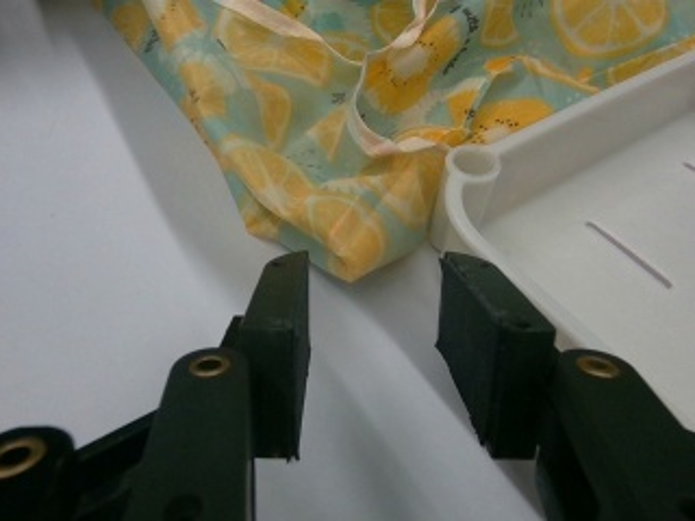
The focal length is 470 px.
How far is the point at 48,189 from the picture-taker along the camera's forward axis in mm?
184

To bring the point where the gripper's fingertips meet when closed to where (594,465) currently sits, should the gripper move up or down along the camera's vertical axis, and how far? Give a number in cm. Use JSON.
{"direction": "down", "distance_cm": 1.8}

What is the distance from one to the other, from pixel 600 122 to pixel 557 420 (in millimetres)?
133

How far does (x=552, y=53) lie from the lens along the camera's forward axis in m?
0.191

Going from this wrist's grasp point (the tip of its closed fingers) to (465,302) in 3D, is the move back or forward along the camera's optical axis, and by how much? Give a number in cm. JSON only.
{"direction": "back", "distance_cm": 2.9}

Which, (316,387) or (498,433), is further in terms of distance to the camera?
(316,387)

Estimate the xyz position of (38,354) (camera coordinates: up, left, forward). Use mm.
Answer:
(-30, 98, 145)

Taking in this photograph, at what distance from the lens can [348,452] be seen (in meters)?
0.130

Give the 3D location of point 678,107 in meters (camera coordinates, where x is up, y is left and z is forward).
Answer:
(0.061, -0.131, 0.189)

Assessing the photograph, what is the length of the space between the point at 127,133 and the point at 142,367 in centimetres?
11.2

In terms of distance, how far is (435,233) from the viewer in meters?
0.159

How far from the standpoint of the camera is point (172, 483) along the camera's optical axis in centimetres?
5.0

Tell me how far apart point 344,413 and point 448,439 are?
30 mm

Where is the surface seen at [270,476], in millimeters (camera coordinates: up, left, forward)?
(-58, 21, 126)

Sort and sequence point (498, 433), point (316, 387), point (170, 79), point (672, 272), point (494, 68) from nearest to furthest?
point (498, 433)
point (316, 387)
point (672, 272)
point (494, 68)
point (170, 79)

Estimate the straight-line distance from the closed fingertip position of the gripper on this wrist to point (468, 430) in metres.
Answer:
0.054

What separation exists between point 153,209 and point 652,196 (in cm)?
19.0

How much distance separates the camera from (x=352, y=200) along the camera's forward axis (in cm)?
14.4

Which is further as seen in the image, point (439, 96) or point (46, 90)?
point (46, 90)

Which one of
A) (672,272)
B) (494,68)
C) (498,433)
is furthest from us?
(494,68)

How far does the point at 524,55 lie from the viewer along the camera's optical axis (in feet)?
0.622

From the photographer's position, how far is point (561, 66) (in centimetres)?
19.1

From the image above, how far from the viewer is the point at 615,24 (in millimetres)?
187

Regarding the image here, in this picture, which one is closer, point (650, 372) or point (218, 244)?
point (650, 372)

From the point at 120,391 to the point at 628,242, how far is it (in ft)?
0.577

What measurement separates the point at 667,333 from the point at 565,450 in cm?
10.8

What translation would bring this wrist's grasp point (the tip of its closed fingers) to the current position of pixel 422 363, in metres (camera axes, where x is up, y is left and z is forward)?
(-0.025, -0.017, 0.032)
